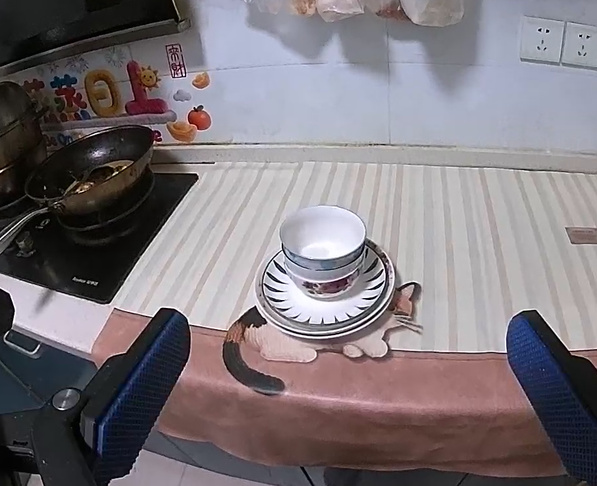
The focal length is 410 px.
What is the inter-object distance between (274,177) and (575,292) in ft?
2.072

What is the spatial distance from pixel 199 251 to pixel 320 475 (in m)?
0.571

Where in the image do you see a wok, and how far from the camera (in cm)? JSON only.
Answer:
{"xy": [94, 163], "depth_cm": 85.3}

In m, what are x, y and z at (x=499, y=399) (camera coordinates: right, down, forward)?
(0.241, 0.202, 0.437)

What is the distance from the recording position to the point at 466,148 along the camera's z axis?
2.633 ft

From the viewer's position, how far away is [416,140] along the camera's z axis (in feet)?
2.699

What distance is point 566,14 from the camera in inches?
21.69

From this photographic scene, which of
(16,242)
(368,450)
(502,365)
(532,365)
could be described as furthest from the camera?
(16,242)

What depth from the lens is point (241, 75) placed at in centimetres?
81.3

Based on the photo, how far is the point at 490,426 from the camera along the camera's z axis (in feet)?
1.466

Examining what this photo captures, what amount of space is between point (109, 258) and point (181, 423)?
332 millimetres

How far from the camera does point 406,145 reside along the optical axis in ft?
2.740

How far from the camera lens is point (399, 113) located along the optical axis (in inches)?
31.12

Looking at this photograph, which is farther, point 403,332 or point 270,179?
point 270,179

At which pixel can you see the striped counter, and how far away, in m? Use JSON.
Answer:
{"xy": [482, 226], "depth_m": 0.677}

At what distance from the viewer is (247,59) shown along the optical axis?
0.786 meters

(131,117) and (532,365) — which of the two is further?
(131,117)

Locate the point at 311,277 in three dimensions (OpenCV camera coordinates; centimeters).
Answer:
(1.6, 4.4, 52.0)

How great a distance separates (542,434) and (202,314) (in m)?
0.518
